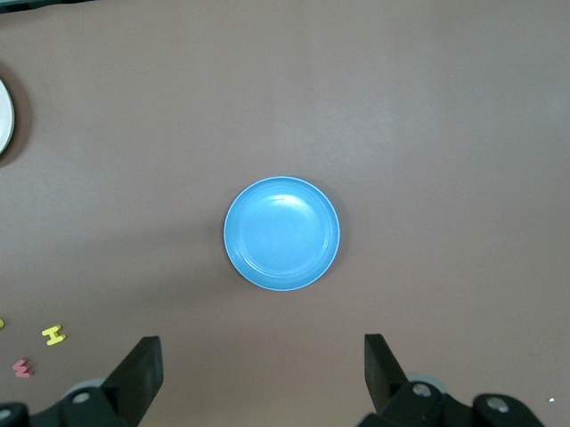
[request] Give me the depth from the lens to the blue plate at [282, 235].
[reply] 0.609 m
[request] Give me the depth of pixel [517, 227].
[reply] 0.608 m
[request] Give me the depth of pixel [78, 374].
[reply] 0.645 m
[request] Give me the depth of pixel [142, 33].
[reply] 0.576 m
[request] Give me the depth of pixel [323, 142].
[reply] 0.594 m
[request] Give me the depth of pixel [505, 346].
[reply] 0.633 m
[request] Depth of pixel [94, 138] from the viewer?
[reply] 0.597 m
